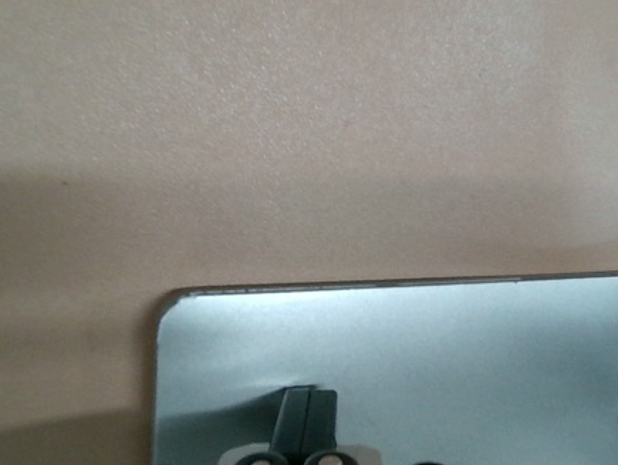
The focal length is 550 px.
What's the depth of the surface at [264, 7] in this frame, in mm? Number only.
152

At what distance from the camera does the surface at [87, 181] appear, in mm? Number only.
143

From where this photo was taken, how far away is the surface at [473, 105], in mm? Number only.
183

